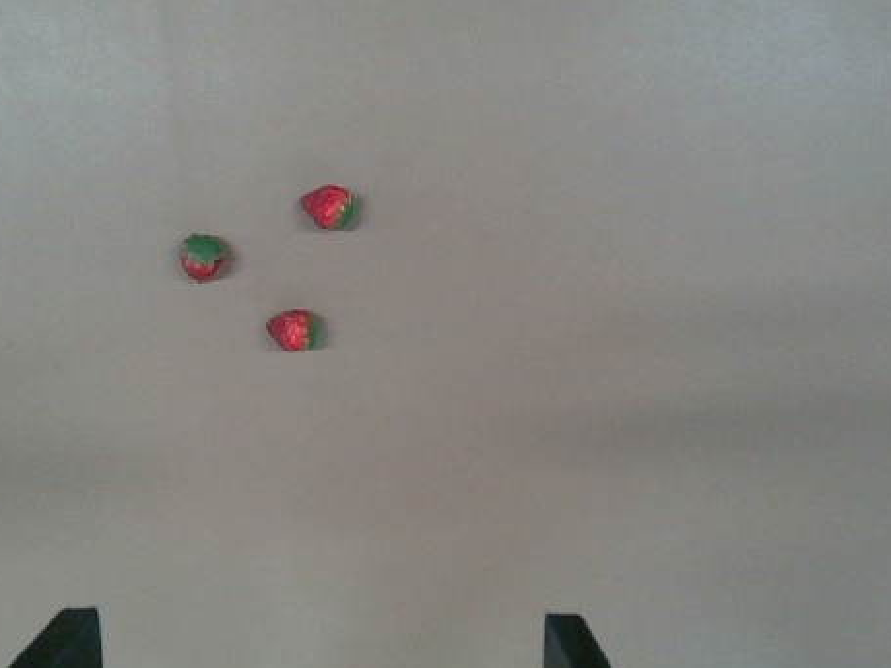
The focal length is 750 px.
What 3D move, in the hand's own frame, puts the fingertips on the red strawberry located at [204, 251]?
Left: 0.112 metres, up: 0.091 metres, forward: 0.396 metres
